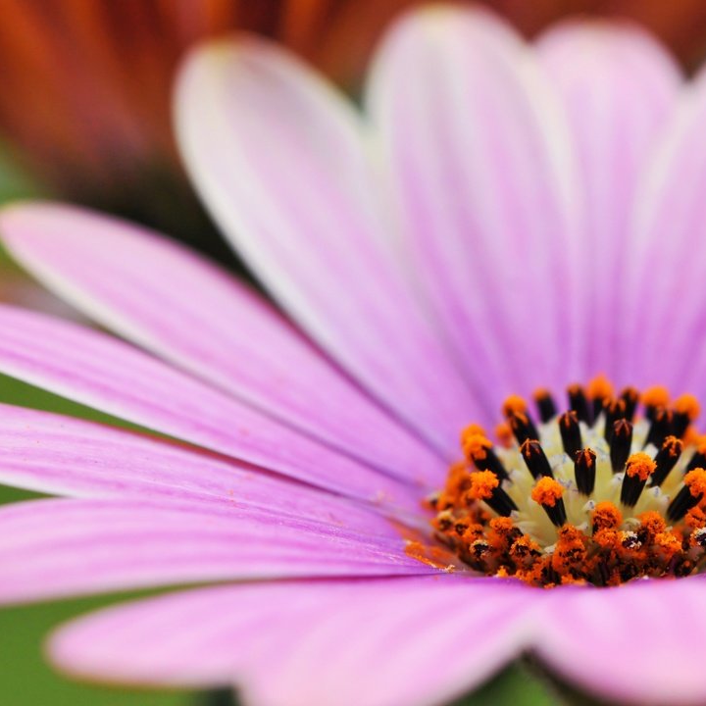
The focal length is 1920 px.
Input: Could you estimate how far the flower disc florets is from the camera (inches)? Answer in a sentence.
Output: I'd estimate 3.3 in.
